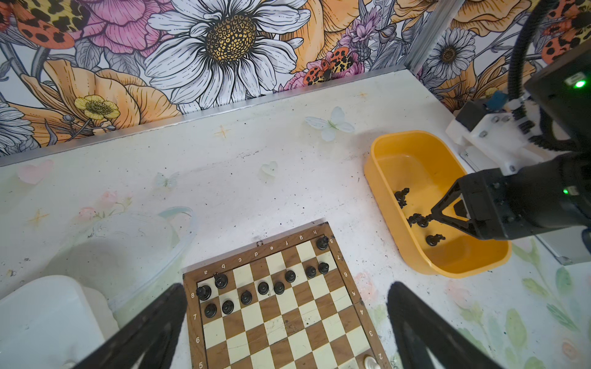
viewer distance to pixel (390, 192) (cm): 34.0
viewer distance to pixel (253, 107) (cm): 50.2
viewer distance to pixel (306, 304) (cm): 29.9
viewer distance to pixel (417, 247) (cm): 30.1
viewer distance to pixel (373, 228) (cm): 38.0
